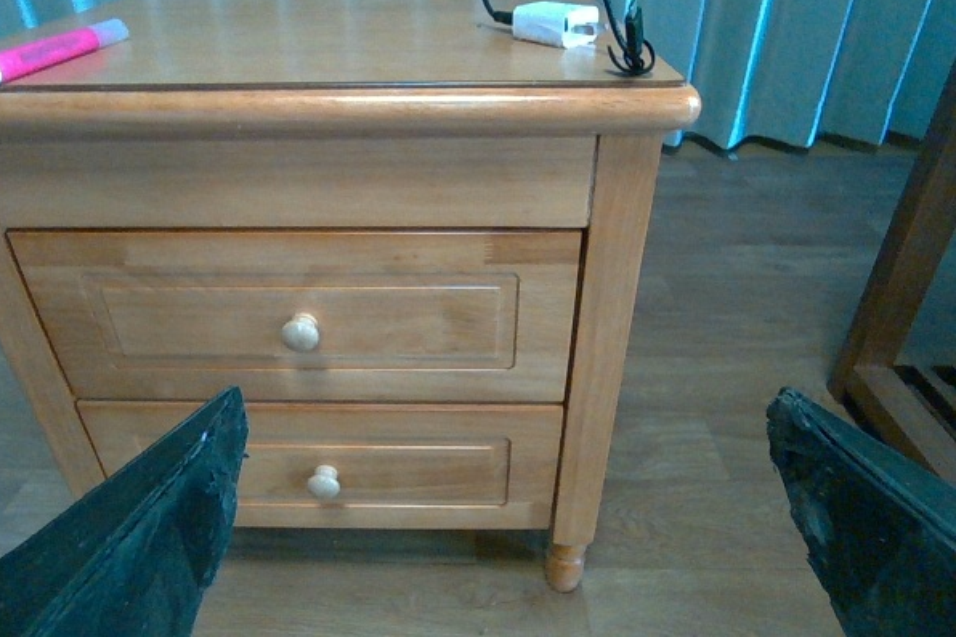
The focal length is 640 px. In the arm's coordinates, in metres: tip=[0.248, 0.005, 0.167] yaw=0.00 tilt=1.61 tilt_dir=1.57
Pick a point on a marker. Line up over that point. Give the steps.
Marker: at (50, 50)
Where the gripper would land: below the image
Gap right in the image ≈ -0.253 m
Gap up in the image ≈ 0.329 m
Image right, in the arm's axes = (cos(yaw), sin(yaw)) = (cos(0.00), sin(0.00)) = (1.000, 0.000)
Image up, in the arm's axes = (-sin(yaw), cos(yaw)) = (0.000, 1.000)
Move = gap right × image right + gap up × image up = -0.253 × (1.000, 0.000) + 0.329 × (0.000, 1.000) = (-0.253, 0.329) m
New position = tip + move = (0.248, 0.005) + (-0.253, 0.329) = (-0.005, 0.334) m
Length of the move = √((-0.253)² + 0.329²) = 0.415 m
Lined up before moving (within 0.02 m)? 0.415 ≥ 0.02, so no
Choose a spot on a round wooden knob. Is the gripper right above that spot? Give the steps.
Round wooden knob: at (300, 332)
Where the gripper would land: below the image
Gap right in the image ≈ -0.109 m
Gap up in the image ≈ 0.274 m
Image right, in the arm's axes = (cos(yaw), sin(yaw)) = (cos(0.00), sin(0.00)) = (1.000, 0.000)
Image up, in the arm's axes = (-sin(yaw), cos(yaw)) = (0.000, 1.000)
Move = gap right × image right + gap up × image up = -0.109 × (1.000, 0.000) + 0.274 × (0.000, 1.000) = (-0.109, 0.274) m
New position = tip + move = (0.248, 0.005) + (-0.109, 0.274) = (0.139, 0.279) m
Length of the move = √((-0.109)² + 0.274²) = 0.295 m
Lined up (within 0.02 m)? 0.295 ≥ 0.02, so no
